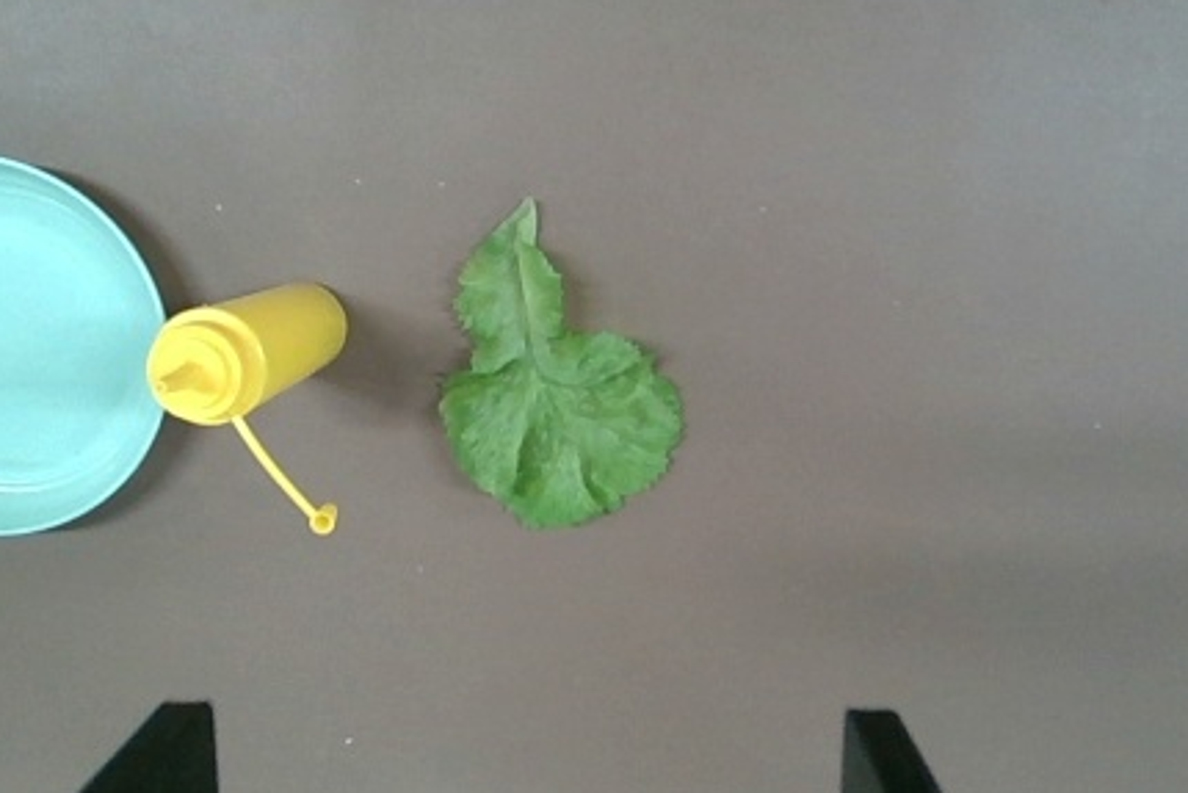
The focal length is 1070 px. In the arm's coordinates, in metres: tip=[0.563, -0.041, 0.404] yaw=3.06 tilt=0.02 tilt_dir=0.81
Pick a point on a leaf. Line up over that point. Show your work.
Leaf: at (562, 421)
Where the gripper would land: (590, 361)
Error right in the image ≈ -0.015 m
Error up in the image ≈ -0.033 m
Image right, in the arm's axes = (cos(yaw), sin(yaw)) = (cos(3.06), sin(3.06)) = (-0.997, 0.082)
Image up, in the arm's axes = (-sin(yaw), cos(yaw)) = (-0.082, -0.997)
Move = error right × image right + error up × image up = -0.015 × (-0.997, 0.082) + (-0.033) × (-0.082, -0.997) = (0.018, 0.032) m
Target = tip + move = (0.563, -0.041) + (0.018, 0.032) = (0.581, -0.009) m
Distance to move = √(0.018² + 0.032²) = 0.037 m
Lined up before moving (within 0.02 m)? 0.037 ≥ 0.02, so no
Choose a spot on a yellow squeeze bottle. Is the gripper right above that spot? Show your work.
Yellow squeeze bottle: at (230, 355)
Where the gripper would land: (590, 361)
Error right in the image ≈ -0.136 m
Error up in the image ≈ 0.024 m
Image right, in the arm's axes = (cos(yaw), sin(yaw)) = (cos(3.06), sin(3.06)) = (-0.997, 0.082)
Image up, in the arm's axes = (-sin(yaw), cos(yaw)) = (-0.082, -0.997)
Move = error right × image right + error up × image up = -0.136 × (-0.997, 0.082) + 0.024 × (-0.082, -0.997) = (0.134, -0.035) m
Target = tip + move = (0.563, -0.041) + (0.134, -0.035) = (0.697, -0.076) m
Distance to move = √(0.134² + (-0.035)²) = 0.138 m
Lined up (within 0.02 m)? 0.138 ≥ 0.02, so no
